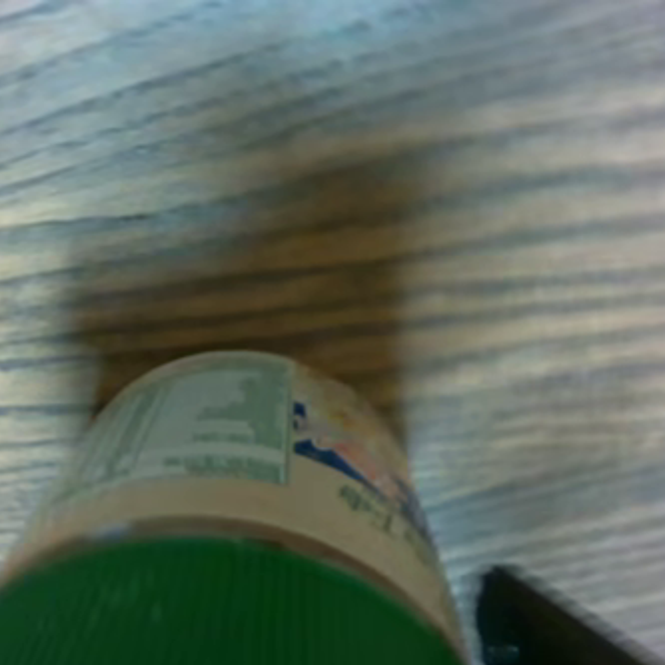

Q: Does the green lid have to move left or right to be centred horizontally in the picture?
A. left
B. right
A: B
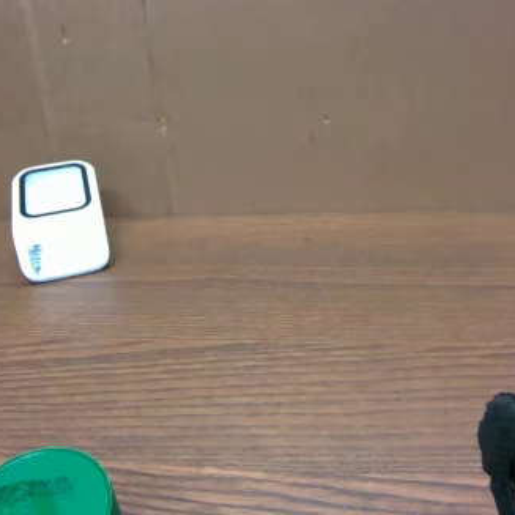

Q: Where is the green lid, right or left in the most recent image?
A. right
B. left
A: B
